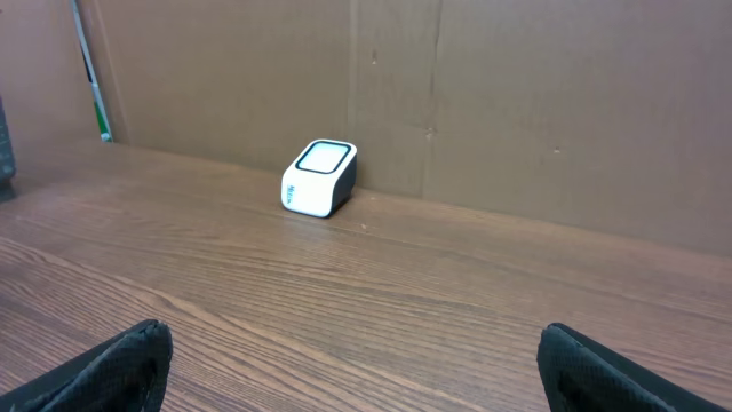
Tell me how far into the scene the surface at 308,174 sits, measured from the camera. 56.6 centimeters or so.
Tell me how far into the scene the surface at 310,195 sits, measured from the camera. 56.1 centimeters or so.
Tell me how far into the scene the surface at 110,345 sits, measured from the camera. 7.8 centimeters or so.
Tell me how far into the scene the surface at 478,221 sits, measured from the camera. 57.7 centimeters or so.
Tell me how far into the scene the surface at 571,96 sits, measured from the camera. 50.5 centimeters or so.
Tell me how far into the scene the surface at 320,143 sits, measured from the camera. 62.4 centimeters or so.
